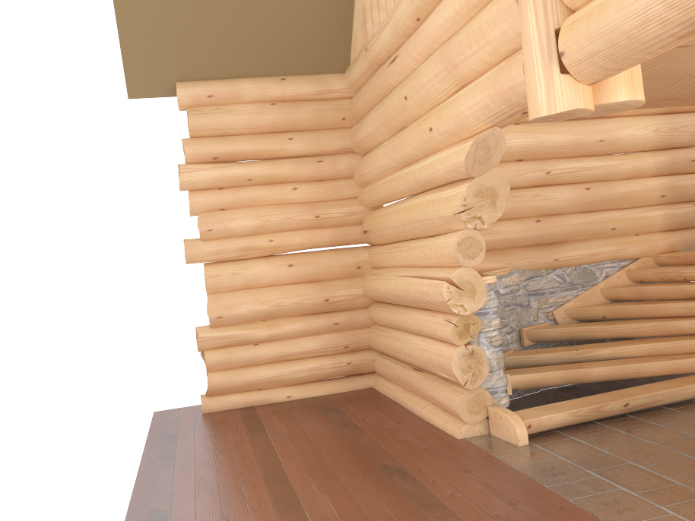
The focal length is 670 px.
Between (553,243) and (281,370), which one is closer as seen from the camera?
(553,243)

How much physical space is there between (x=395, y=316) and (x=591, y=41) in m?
4.84

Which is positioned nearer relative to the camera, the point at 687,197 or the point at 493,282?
the point at 493,282

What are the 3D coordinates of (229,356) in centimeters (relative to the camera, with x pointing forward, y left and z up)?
(897, 157, -128)

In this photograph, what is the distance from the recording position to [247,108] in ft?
29.5

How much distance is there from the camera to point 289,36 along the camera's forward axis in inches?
349

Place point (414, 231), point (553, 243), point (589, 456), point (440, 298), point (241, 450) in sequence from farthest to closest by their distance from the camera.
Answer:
point (553, 243) > point (414, 231) > point (241, 450) > point (440, 298) > point (589, 456)

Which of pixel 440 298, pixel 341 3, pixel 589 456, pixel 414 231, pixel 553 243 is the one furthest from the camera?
pixel 341 3

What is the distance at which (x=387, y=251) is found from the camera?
8562 mm

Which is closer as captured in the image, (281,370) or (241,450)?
(241,450)

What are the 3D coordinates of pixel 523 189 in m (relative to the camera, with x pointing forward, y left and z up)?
(8.00, -2.10, 0.85)

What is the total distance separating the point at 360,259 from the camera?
940cm

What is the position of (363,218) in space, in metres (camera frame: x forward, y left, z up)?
(9.37, -0.23, 0.59)

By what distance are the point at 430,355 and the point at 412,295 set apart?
2.25 feet

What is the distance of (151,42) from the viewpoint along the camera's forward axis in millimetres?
8482

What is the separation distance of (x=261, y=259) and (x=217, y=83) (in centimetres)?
240

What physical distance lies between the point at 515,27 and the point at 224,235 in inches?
209

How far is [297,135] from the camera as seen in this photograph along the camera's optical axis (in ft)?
30.0

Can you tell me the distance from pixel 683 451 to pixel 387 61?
4.99m

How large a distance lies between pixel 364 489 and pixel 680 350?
3972mm

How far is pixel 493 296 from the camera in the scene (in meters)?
6.56

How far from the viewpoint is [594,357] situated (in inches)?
286

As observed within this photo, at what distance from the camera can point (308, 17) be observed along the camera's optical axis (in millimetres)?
8775
